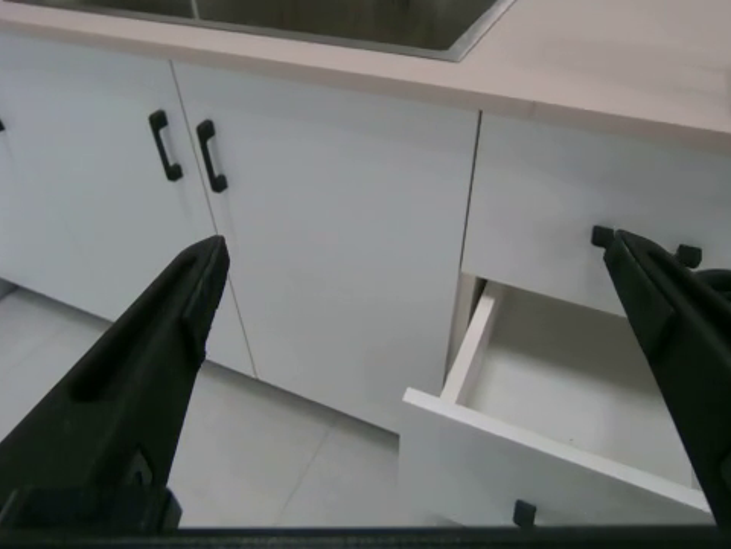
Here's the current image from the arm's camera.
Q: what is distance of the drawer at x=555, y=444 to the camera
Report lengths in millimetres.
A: 437
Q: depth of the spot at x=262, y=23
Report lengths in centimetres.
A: 93
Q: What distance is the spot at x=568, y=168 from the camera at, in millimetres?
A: 467
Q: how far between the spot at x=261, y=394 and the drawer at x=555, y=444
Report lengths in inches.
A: 28
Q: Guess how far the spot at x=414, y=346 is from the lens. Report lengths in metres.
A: 0.72
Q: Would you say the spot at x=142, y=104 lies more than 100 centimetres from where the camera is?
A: No.
